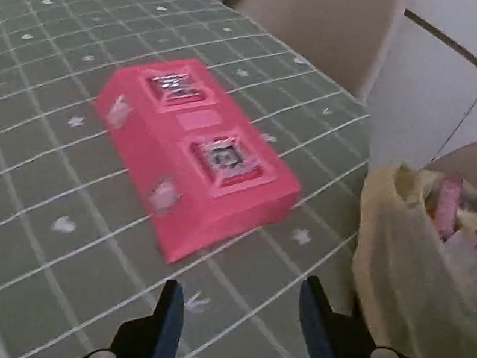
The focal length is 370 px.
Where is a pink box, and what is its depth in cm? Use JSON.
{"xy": [207, 177], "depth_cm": 24.7}
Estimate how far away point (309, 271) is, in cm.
26.8
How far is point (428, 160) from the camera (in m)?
1.032
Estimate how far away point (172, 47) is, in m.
0.412
